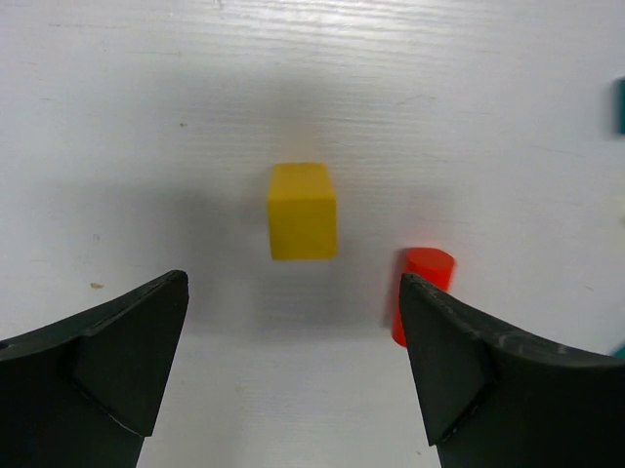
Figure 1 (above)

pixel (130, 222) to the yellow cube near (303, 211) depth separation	5.4 centimeters
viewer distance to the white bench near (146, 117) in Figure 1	16.8 centimeters
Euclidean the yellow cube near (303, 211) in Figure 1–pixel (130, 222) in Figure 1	10.1 centimeters
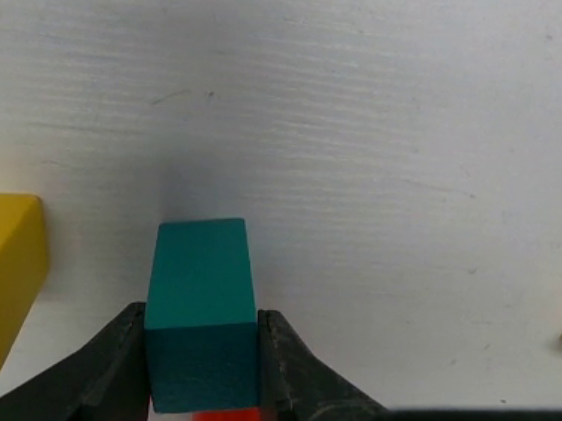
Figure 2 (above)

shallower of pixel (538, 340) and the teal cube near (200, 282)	The teal cube near (200, 282)
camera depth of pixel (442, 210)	17.4 centimeters
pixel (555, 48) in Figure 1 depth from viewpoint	16.1 centimeters
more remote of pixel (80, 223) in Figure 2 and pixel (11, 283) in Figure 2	Pixel (80, 223) in Figure 2
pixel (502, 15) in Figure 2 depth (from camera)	15.4 centimeters
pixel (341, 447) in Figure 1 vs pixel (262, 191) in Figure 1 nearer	Pixel (262, 191) in Figure 1
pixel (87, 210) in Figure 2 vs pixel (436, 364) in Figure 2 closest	Pixel (87, 210) in Figure 2
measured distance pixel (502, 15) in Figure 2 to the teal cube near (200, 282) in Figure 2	10.0 centimeters
